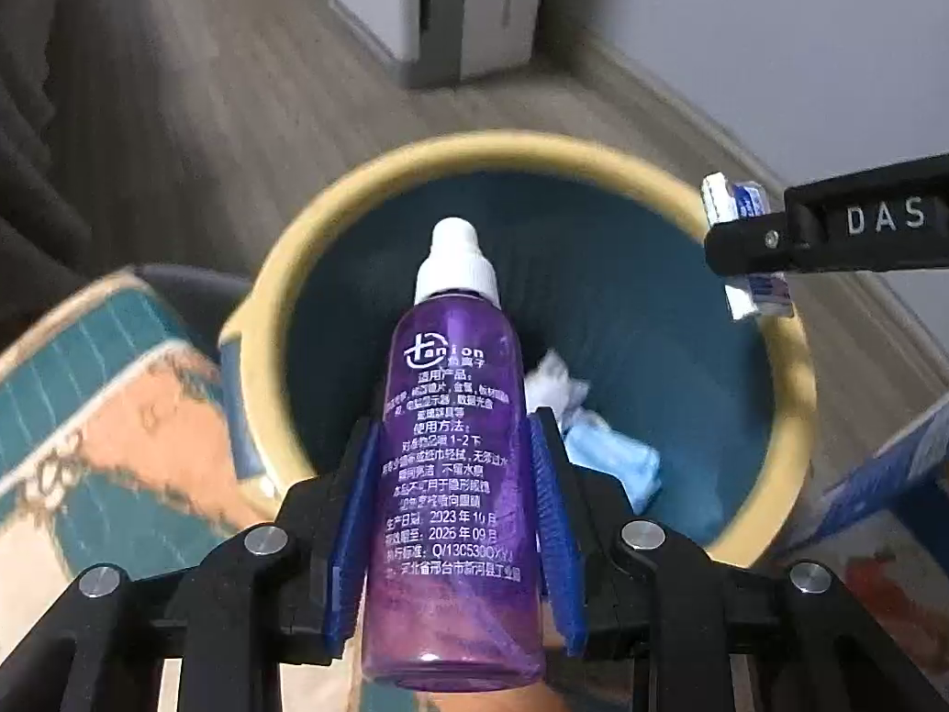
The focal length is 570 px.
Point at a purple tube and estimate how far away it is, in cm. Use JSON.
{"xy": [454, 553], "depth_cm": 8.7}
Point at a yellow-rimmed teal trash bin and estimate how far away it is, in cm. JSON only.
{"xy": [592, 239], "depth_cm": 33.9}
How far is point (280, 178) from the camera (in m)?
0.67
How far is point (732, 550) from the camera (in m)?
0.18
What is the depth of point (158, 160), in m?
0.69
